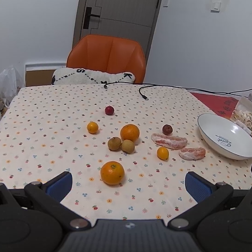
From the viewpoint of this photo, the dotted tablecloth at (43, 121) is 38 cm away.
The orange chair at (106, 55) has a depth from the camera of 102 cm.
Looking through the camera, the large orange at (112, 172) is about 26 cm away.
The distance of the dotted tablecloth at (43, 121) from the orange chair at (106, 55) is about 77 cm.
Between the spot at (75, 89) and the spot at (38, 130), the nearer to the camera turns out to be the spot at (38, 130).
